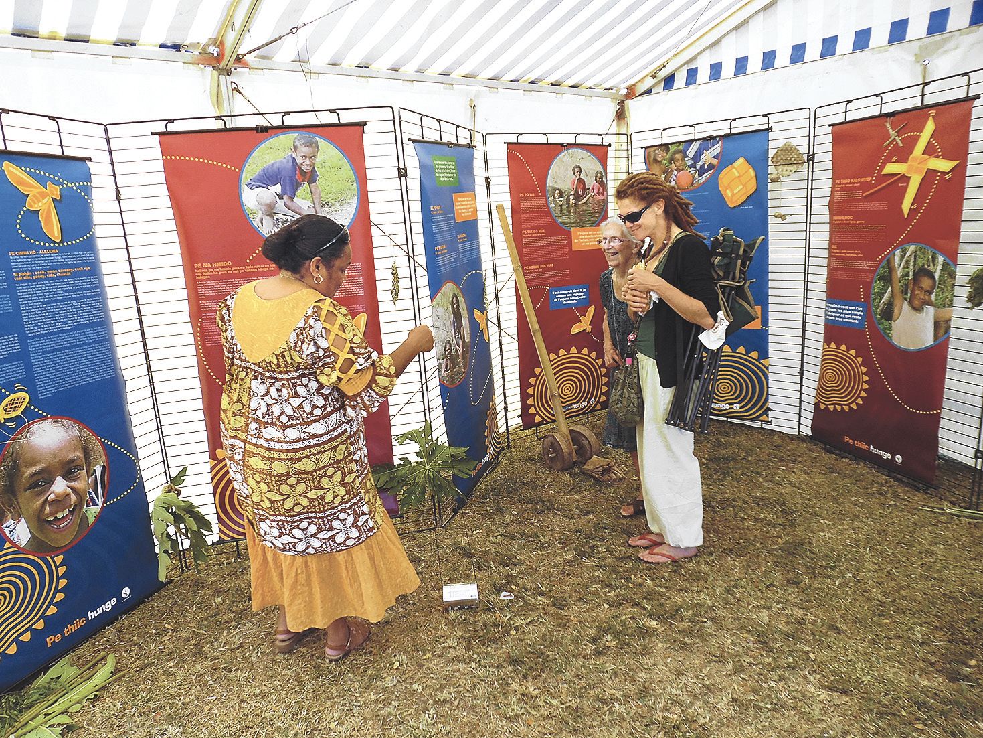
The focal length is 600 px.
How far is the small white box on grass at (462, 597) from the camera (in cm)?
294.9
